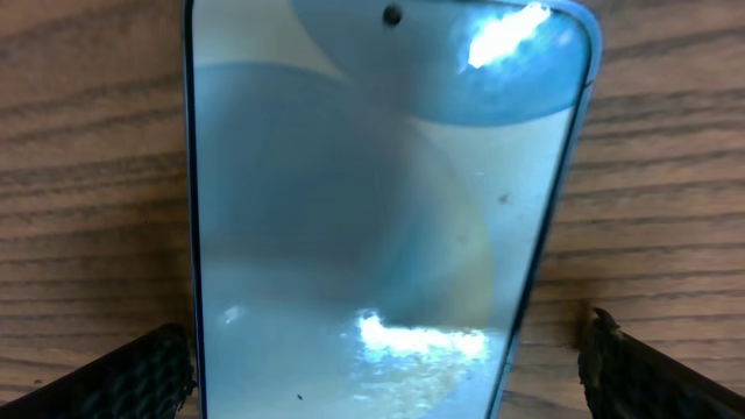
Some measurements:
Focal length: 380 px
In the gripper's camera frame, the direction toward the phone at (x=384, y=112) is up.
